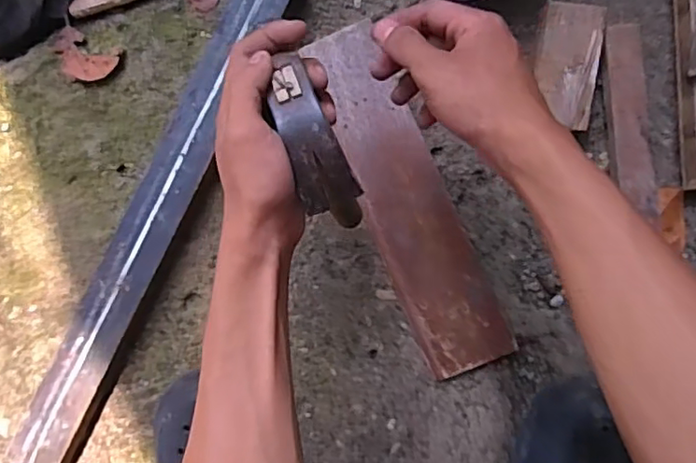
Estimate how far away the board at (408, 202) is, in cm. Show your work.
Edge pixels: (326, 35), (479, 368)
Real size ≈ 36.2 cm
Apparent size = √((479 - 326)² + (368 - 35)²) = 366 px
Focal length ≈ 600 px
Distance = focal length · real size / apparent size = 600 · 36.2 / 366 = 59.3 cm
